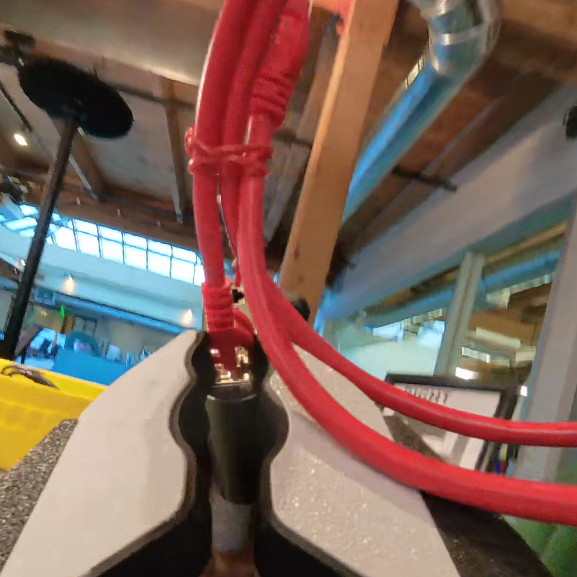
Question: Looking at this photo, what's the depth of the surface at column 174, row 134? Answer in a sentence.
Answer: Seen from the camera, the surface at column 174, row 134 lies at a depth of 4.710 meters.

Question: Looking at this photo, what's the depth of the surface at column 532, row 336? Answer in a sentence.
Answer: Seen from the camera, the surface at column 532, row 336 lies at a depth of 3.983 meters.

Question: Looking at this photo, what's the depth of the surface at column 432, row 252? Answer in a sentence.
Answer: Seen from the camera, the surface at column 432, row 252 lies at a depth of 3.975 meters.

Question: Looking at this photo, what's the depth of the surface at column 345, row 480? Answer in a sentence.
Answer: Seen from the camera, the surface at column 345, row 480 lies at a depth of 0.076 meters.

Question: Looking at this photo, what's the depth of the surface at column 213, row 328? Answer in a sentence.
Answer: Seen from the camera, the surface at column 213, row 328 lies at a depth of 0.124 meters.

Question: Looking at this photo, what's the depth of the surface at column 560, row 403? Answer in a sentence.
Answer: Seen from the camera, the surface at column 560, row 403 lies at a depth of 2.062 meters.

